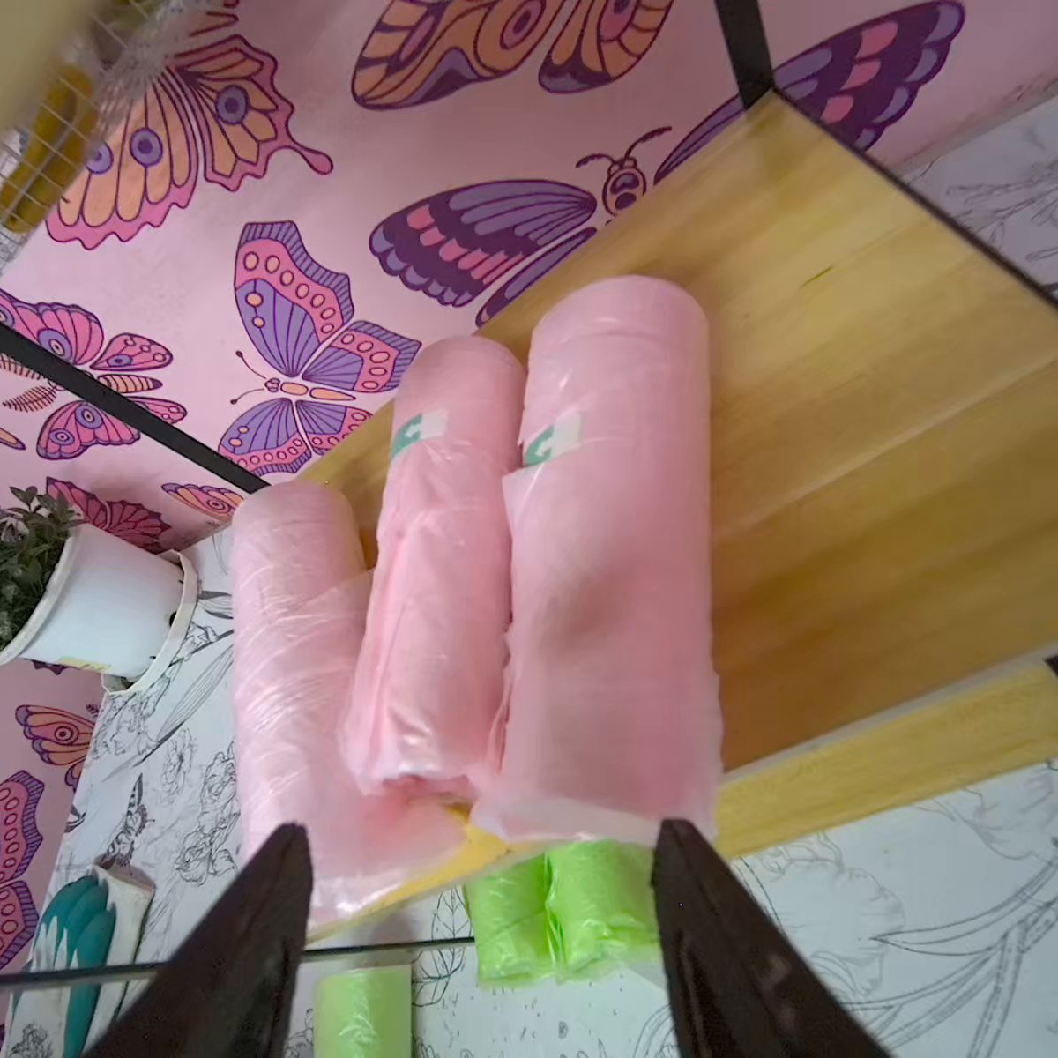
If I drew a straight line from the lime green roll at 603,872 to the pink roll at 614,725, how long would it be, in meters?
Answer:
That's roughly 0.176 m.
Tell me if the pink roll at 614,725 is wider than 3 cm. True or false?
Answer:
true
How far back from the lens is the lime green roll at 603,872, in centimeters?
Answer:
It's roughly 26.2 cm from the lens.
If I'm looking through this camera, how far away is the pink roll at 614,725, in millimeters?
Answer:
Close to 124 mm.
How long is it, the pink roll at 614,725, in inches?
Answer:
I'd put the pink roll at 614,725 at 5.5 in.
